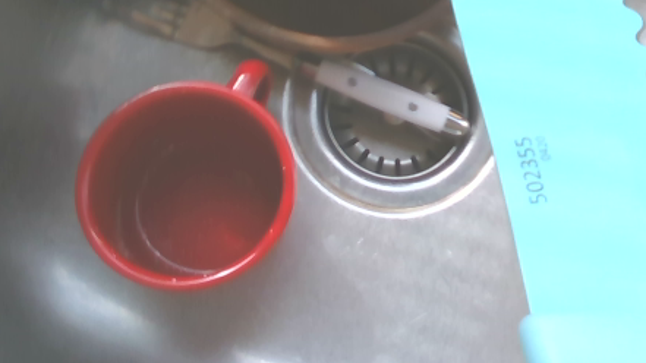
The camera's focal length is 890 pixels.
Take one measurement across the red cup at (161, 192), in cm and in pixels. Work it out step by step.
Actual span ≈ 9.0 cm
Opposite edges: (79, 217), (292, 153)
Apparent span = √((292 - 79)² + (217 - 153)²) = 222 px
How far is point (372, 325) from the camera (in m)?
0.44
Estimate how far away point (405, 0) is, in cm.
44.5
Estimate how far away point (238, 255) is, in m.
0.44
